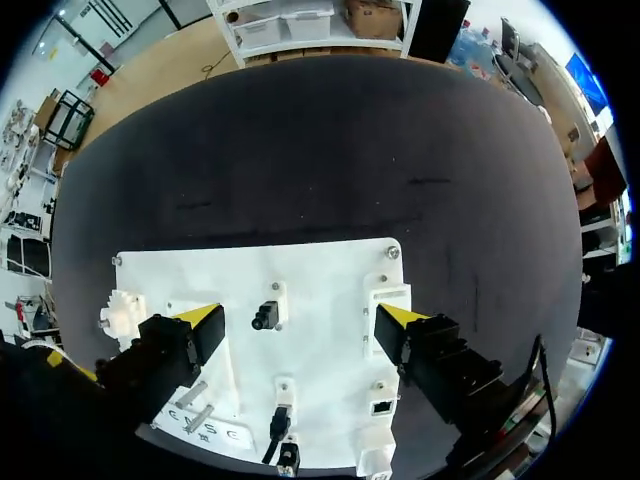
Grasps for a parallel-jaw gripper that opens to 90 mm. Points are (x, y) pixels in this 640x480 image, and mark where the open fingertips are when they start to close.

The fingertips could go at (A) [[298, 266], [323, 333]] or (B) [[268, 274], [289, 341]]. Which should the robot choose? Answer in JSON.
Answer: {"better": "B", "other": "misses"}

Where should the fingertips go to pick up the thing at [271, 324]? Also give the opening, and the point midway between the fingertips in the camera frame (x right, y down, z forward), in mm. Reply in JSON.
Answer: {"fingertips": [[252, 306], [296, 308]], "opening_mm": 31, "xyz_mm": [-23, 51, 139]}

